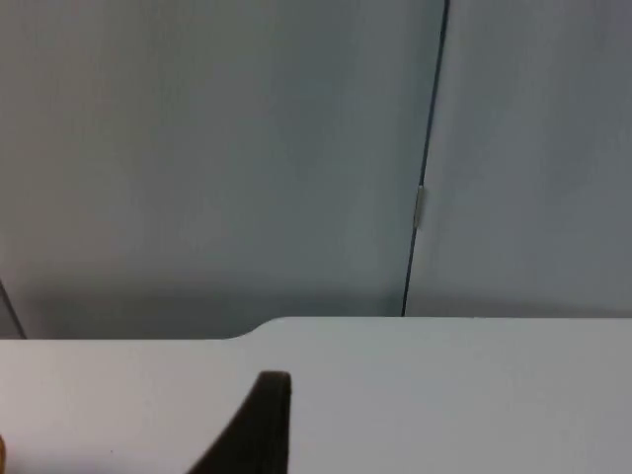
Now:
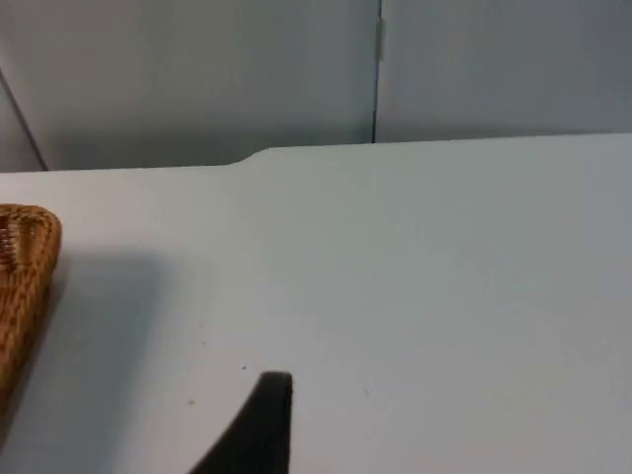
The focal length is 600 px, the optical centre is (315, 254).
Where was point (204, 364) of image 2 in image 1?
out of view
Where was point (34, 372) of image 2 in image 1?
out of view
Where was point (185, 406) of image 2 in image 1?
out of view
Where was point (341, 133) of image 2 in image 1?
[367, 300]
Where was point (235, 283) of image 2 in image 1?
out of view
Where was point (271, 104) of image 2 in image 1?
[287, 267]
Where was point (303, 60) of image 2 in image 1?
[328, 225]
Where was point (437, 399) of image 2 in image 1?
out of view
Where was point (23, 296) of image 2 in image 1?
out of view
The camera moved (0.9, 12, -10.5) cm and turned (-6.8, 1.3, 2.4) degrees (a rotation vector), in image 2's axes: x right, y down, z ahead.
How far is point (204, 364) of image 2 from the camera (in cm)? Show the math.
Match in image 1: out of view, so can't triangulate
Depth by eye ≈ 49.2 cm
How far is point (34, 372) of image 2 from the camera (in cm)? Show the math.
Match in image 1: out of view, so can't triangulate
Depth by eye ≈ 49.1 cm
